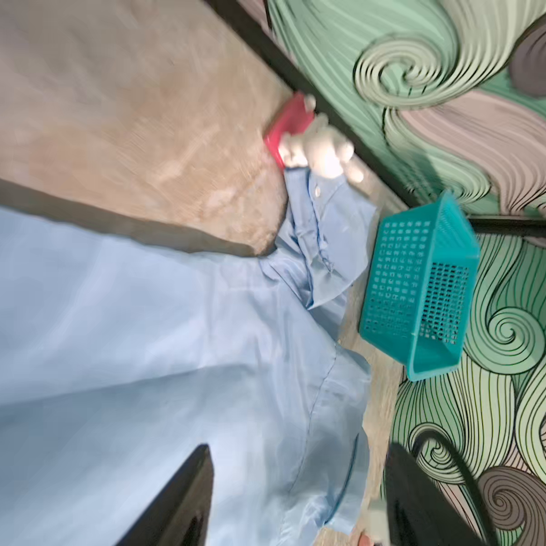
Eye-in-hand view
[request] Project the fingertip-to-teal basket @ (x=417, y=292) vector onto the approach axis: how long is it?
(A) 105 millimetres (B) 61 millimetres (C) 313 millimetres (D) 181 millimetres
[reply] (C)
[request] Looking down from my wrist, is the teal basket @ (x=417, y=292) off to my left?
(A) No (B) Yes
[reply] (A)
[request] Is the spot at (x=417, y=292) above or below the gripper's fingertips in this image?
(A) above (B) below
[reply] (A)
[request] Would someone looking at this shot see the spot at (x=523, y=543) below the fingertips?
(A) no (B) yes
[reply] (B)
